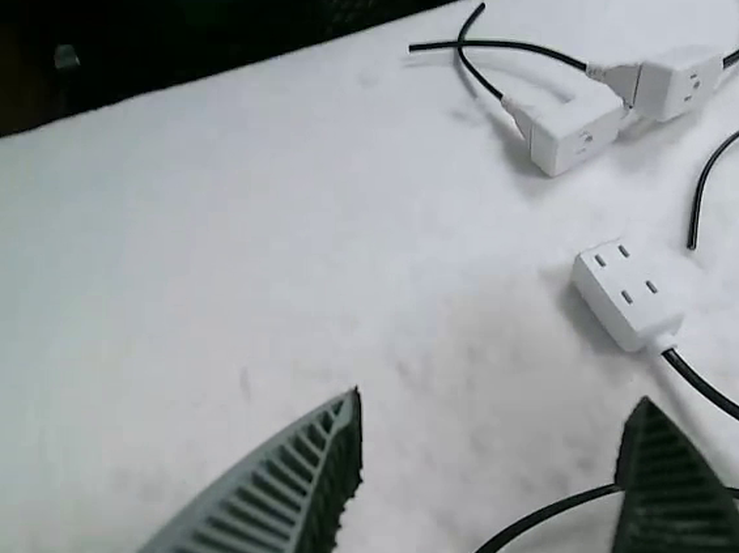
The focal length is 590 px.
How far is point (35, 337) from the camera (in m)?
0.279
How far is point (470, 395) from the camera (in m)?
0.238
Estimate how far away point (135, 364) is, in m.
0.265
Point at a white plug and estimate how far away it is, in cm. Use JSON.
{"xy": [628, 298], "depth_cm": 23.6}
